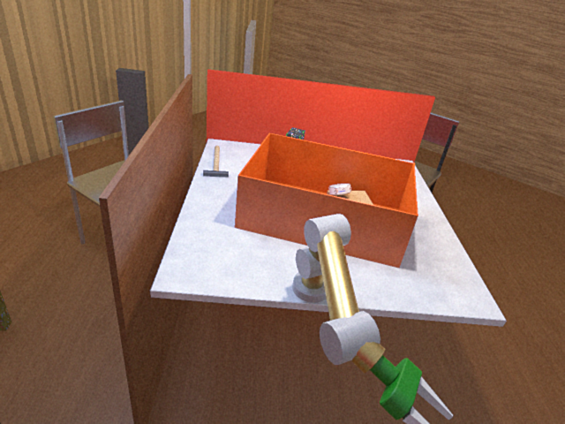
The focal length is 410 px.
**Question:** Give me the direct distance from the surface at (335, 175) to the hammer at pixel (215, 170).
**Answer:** 0.52 meters.

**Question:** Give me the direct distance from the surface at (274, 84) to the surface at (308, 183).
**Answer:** 0.54 meters.

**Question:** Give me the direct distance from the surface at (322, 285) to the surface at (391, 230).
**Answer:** 0.30 meters.

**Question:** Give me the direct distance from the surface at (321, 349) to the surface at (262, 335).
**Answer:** 0.32 meters.

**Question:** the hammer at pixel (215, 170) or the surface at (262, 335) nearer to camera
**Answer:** The hammer at pixel (215, 170).

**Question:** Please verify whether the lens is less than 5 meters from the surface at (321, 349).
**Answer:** Yes.

